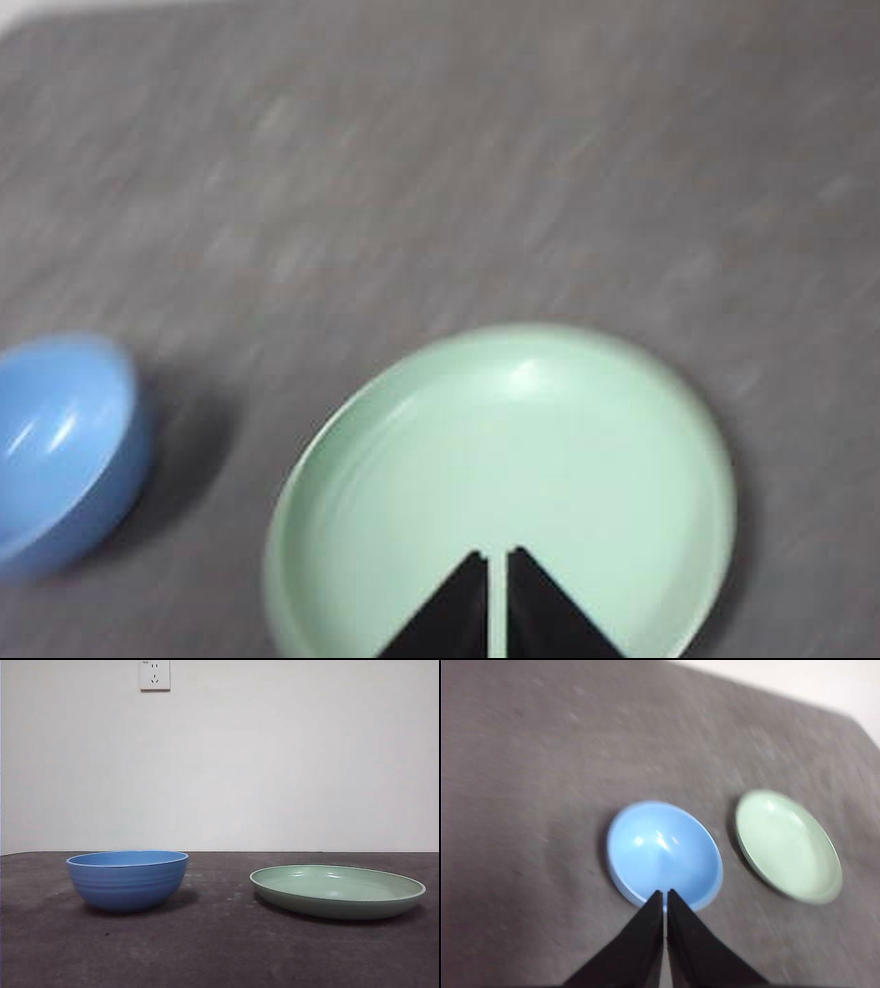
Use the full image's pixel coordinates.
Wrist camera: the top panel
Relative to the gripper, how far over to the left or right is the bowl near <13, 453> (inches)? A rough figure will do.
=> left: 10 in
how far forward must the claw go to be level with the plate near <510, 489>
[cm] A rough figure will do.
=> 25 cm
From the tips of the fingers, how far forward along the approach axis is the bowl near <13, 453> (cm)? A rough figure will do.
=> 32 cm
